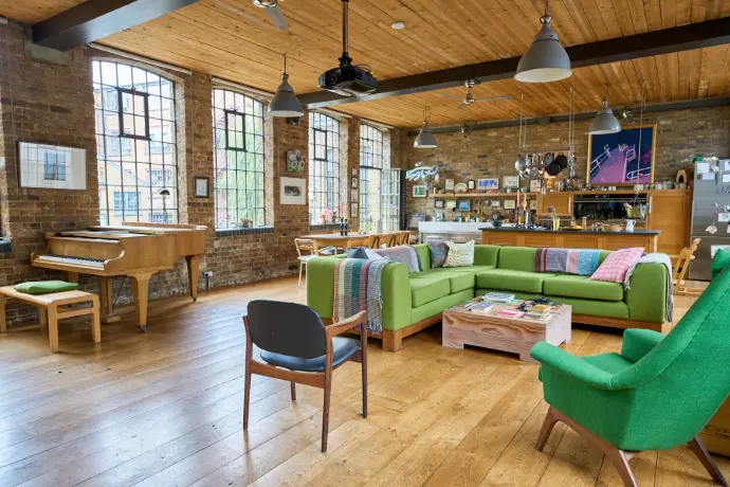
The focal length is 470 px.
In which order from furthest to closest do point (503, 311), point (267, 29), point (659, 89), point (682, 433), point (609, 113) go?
point (659, 89), point (609, 113), point (267, 29), point (503, 311), point (682, 433)

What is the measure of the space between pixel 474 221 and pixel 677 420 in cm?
930

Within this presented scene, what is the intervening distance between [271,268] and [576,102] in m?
6.59

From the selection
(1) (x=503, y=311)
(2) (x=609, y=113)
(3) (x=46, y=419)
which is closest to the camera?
(3) (x=46, y=419)

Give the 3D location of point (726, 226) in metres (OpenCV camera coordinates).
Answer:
(6.28, -0.30, 8.14)

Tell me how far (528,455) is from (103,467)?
221 cm

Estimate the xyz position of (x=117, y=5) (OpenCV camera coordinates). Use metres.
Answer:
(-2.23, -2.14, 4.22)

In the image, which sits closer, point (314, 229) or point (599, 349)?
point (599, 349)

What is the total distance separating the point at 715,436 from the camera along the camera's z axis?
2424mm

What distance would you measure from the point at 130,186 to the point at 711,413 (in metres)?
6.92

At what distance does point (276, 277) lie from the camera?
339 inches

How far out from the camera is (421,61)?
259 inches

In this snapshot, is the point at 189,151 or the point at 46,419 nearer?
the point at 46,419

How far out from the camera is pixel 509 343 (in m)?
4.16

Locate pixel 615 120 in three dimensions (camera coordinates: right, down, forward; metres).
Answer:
(3.37, -1.66, 6.30)

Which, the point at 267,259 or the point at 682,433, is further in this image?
the point at 267,259

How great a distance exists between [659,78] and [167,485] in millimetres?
8485

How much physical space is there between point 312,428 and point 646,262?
3863mm

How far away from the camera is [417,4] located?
4691 millimetres

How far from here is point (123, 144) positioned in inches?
257

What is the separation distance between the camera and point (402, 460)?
96.8 inches

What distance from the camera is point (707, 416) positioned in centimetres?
209

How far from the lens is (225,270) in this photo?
773 cm
